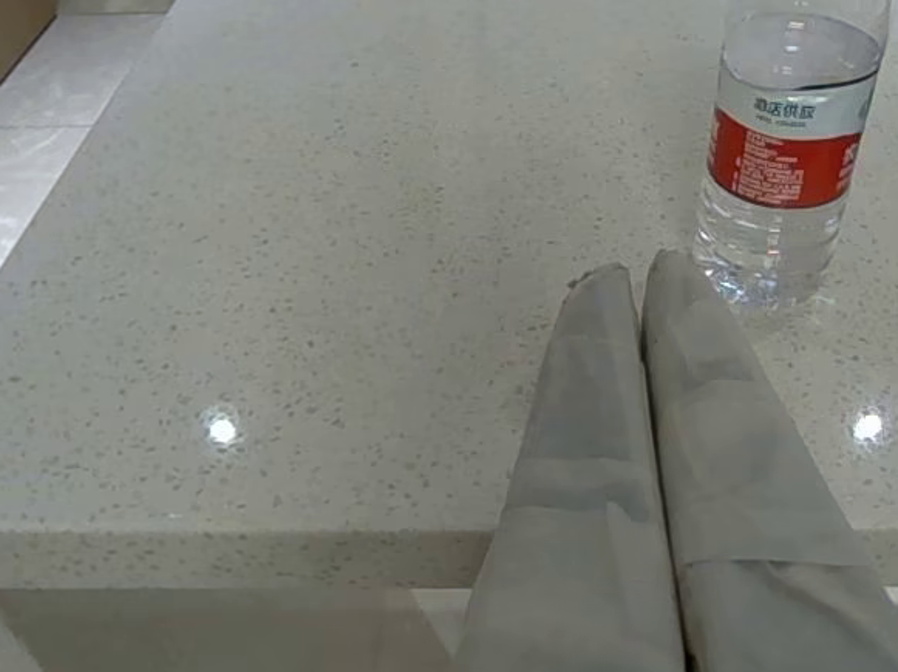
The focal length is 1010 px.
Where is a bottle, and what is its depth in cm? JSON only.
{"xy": [798, 81], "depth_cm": 38.7}
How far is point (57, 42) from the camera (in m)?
2.30
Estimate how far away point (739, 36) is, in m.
0.40
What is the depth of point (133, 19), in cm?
240.4
